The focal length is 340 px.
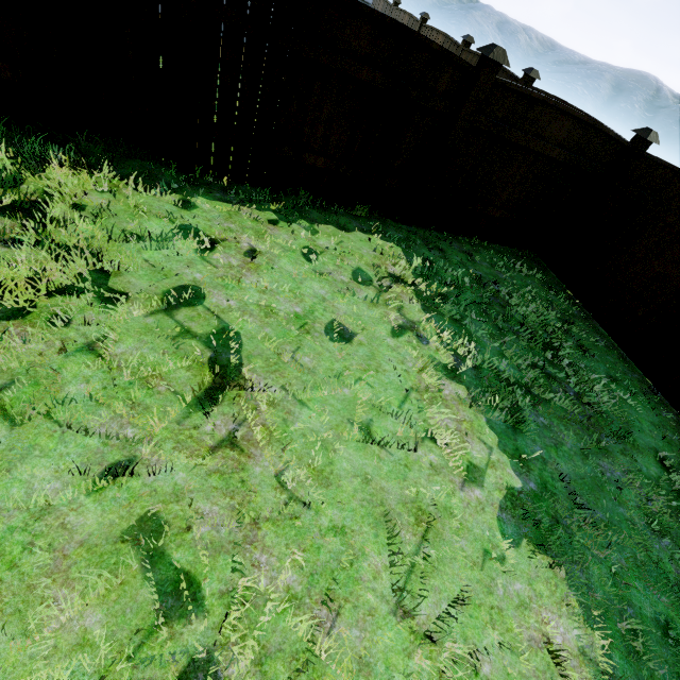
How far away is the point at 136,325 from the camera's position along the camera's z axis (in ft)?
8.31

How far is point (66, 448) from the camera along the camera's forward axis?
1.88 metres

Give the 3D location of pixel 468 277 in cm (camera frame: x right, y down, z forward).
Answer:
(181, -88, 480)

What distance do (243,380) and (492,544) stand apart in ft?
6.96

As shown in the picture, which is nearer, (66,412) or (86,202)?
(66,412)

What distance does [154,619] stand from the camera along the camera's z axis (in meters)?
1.57

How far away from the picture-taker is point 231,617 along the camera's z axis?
164 centimetres

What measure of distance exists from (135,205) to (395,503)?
3632 millimetres

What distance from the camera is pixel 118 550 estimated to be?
5.52ft

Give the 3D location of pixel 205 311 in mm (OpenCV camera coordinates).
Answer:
(-1124, -235, 2844)

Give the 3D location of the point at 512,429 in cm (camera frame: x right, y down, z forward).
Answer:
(162, 84, 320)

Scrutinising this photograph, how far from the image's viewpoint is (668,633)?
94.7 inches

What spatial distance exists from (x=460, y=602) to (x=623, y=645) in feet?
4.00

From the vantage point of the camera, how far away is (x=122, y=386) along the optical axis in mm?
2211

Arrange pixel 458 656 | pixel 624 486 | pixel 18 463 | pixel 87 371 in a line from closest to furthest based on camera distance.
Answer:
pixel 18 463 < pixel 458 656 < pixel 87 371 < pixel 624 486

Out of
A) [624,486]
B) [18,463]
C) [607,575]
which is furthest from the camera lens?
[624,486]

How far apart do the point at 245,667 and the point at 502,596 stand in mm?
1615

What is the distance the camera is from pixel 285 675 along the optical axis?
1.60 metres

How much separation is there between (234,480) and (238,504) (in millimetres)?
139

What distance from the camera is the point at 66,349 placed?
2225 mm

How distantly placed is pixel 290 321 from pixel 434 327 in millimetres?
1539

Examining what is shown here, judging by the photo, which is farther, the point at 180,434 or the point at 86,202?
the point at 86,202

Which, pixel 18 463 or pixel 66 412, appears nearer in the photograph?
pixel 18 463
